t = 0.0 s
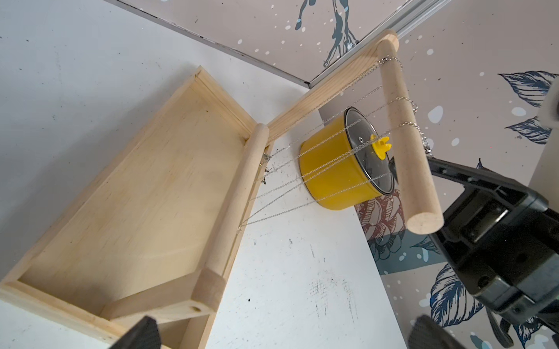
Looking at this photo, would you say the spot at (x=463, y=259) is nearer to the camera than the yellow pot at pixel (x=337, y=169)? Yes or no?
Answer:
Yes.
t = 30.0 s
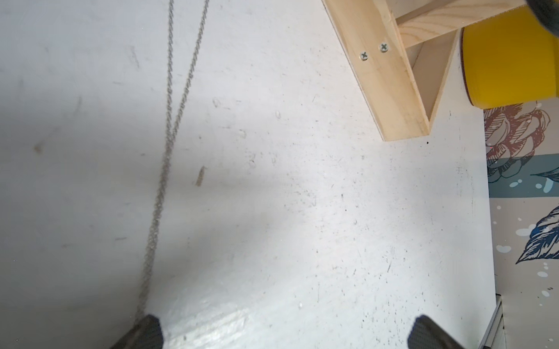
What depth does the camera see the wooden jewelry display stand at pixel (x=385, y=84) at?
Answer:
From the lens, the wooden jewelry display stand at pixel (x=385, y=84) is about 192 mm away.
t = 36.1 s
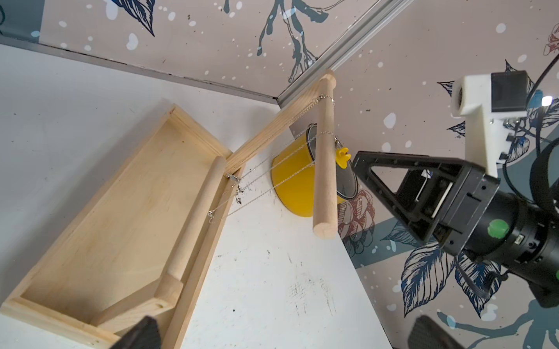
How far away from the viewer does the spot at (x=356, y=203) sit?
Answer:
The image puts the spot at (x=356, y=203) at a depth of 713 mm.
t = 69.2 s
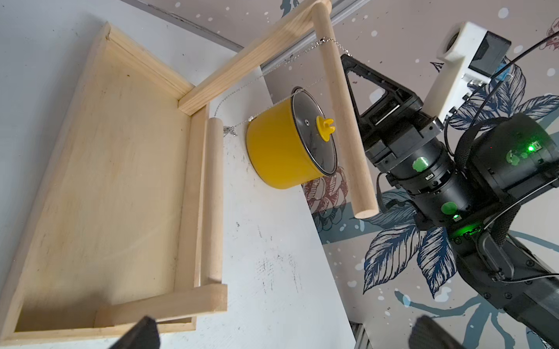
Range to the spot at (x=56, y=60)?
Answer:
The range from the camera to the spot at (x=56, y=60) is 284 mm.
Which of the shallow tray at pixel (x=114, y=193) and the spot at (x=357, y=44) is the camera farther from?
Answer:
Comparing how far the shallow tray at pixel (x=114, y=193) and the spot at (x=357, y=44) are from the camera, the farther is the spot at (x=357, y=44).
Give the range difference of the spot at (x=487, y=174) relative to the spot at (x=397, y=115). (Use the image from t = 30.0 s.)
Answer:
From the viewpoint, the spot at (x=487, y=174) is farther than the spot at (x=397, y=115) by approximately 357 mm.
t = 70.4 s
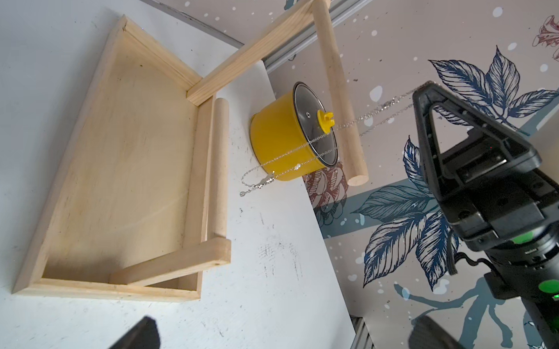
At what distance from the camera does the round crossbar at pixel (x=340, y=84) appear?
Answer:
The camera is separated from the round crossbar at pixel (x=340, y=84) by 244 mm.
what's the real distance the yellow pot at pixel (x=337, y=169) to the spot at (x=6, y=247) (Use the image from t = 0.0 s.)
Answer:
Going straight from the yellow pot at pixel (x=337, y=169) to the spot at (x=6, y=247) covers 404 mm.
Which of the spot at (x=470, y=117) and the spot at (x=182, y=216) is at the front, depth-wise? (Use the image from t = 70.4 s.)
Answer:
Comparing the spot at (x=470, y=117) with the spot at (x=182, y=216), the nearer to the camera is the spot at (x=470, y=117).
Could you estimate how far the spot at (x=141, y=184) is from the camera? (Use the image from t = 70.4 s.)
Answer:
The spot at (x=141, y=184) is at a depth of 318 mm.
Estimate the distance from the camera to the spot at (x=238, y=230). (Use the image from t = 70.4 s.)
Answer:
The distance from the camera to the spot at (x=238, y=230) is 430 mm.
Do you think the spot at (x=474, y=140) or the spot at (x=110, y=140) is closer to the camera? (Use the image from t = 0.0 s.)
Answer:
When the spot at (x=474, y=140) and the spot at (x=110, y=140) are compared by distance to the camera, the closer is the spot at (x=110, y=140).
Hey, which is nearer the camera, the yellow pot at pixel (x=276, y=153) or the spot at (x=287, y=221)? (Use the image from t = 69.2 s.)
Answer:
In the comparison between the yellow pot at pixel (x=276, y=153) and the spot at (x=287, y=221), the closer to the camera is the yellow pot at pixel (x=276, y=153).
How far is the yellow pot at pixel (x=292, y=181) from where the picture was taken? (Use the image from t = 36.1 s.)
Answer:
Looking through the camera, the yellow pot at pixel (x=292, y=181) is about 532 mm away.
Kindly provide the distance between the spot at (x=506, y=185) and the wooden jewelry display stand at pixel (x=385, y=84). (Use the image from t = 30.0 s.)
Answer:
The Euclidean distance from the spot at (x=506, y=185) to the wooden jewelry display stand at pixel (x=385, y=84) measures 611 mm.
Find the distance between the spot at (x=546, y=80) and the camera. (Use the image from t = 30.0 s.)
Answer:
From where the picture was taken, the spot at (x=546, y=80) is about 391 mm away.
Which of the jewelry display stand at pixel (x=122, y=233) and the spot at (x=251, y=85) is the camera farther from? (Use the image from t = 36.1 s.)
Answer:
From the camera's viewpoint, the farther of the jewelry display stand at pixel (x=122, y=233) and the spot at (x=251, y=85) is the spot at (x=251, y=85).
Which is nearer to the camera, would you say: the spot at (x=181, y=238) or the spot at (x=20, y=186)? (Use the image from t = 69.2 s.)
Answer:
Measured from the camera, the closer of the spot at (x=181, y=238) and the spot at (x=20, y=186) is the spot at (x=20, y=186).
